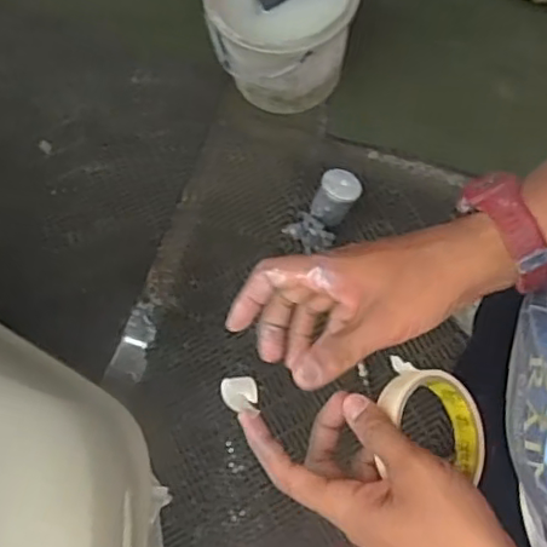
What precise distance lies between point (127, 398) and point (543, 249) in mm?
1163

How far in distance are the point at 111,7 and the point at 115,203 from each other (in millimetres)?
604

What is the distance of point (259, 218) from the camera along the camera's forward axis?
1.500 meters

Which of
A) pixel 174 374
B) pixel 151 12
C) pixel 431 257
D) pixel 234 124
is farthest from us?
pixel 151 12

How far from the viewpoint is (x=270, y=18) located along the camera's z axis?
4.499 feet

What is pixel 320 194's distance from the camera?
4.569 ft

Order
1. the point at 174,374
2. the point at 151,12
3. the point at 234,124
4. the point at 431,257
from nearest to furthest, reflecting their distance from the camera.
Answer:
1. the point at 431,257
2. the point at 174,374
3. the point at 234,124
4. the point at 151,12

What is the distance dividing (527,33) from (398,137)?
14.01 inches

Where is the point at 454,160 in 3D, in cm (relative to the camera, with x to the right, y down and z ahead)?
(41.5, -26.1, 160.3)

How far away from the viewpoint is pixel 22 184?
5.158 feet

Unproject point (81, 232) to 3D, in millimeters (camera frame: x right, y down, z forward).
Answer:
(-410, -88, 1501)

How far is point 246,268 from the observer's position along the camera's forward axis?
1470mm

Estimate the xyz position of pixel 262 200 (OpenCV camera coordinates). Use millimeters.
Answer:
(-25, -159, 1507)

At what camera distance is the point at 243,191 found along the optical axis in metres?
1.509

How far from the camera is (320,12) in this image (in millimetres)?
1345

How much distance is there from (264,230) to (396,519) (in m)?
1.123

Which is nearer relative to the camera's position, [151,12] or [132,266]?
[132,266]

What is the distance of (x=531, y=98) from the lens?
5.079 feet

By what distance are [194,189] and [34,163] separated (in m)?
0.377

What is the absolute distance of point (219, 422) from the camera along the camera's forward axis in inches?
55.89

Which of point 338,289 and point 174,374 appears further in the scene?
point 174,374

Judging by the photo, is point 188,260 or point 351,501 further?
point 188,260

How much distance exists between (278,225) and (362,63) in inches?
16.15
